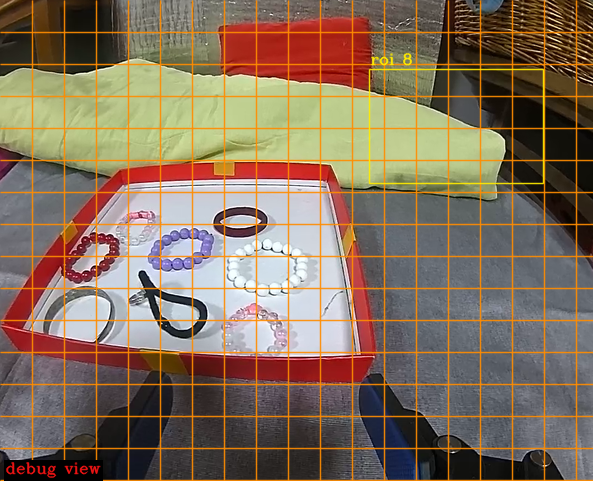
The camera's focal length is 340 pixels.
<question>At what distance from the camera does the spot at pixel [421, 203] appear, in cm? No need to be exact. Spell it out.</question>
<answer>Forty-two centimetres</answer>
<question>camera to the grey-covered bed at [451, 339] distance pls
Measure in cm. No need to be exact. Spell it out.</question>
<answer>Twenty-four centimetres</answer>
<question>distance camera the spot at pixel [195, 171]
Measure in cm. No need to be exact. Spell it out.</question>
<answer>Thirty-nine centimetres</answer>
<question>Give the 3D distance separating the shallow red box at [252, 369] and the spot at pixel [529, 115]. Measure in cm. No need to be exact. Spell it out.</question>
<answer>One hundred five centimetres</answer>
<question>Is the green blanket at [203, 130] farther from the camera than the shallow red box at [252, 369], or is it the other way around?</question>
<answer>The green blanket</answer>
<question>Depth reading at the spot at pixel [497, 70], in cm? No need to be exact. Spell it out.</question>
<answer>Sixty centimetres</answer>
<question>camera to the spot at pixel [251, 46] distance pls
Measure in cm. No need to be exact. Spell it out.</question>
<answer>Eighty-one centimetres</answer>
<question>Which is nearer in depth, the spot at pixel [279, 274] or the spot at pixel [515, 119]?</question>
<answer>The spot at pixel [279, 274]</answer>
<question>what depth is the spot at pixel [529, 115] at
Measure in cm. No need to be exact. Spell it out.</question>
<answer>Seventy-eight centimetres</answer>
